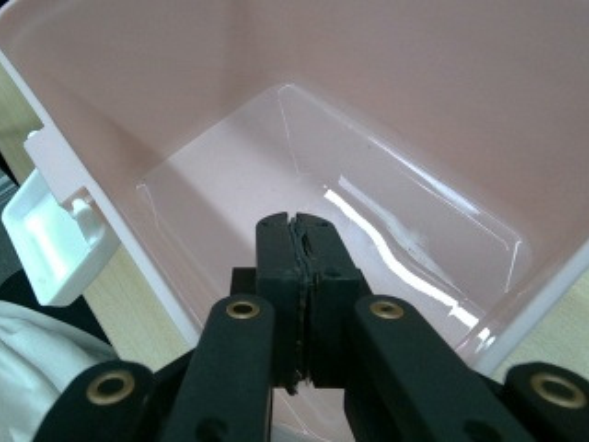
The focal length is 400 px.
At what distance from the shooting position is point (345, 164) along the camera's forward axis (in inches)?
10.01

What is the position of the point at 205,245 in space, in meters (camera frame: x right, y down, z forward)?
(-0.053, 0.015, 0.233)

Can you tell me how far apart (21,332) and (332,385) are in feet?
0.801

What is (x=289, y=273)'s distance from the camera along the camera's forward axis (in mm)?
80

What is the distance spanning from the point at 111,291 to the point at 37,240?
11.5 centimetres

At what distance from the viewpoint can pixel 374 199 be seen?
0.784 feet

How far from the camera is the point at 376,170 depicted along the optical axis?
25.0cm

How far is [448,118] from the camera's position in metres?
0.207

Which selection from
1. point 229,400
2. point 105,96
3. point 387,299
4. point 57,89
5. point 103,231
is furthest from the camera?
point 105,96

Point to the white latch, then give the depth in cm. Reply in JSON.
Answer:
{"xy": [56, 229], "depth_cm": 11.9}

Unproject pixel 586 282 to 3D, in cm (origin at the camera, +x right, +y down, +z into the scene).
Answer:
(13.8, 2.9, 20.3)

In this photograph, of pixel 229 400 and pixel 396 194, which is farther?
pixel 396 194

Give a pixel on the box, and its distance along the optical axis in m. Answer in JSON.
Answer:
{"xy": [310, 102], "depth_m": 0.287}

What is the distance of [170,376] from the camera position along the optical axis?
0.062 metres

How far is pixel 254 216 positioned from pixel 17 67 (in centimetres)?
14.0

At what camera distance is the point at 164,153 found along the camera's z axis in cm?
26.4

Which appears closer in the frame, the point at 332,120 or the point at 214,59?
the point at 214,59

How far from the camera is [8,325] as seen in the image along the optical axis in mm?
243

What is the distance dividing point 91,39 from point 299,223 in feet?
0.522
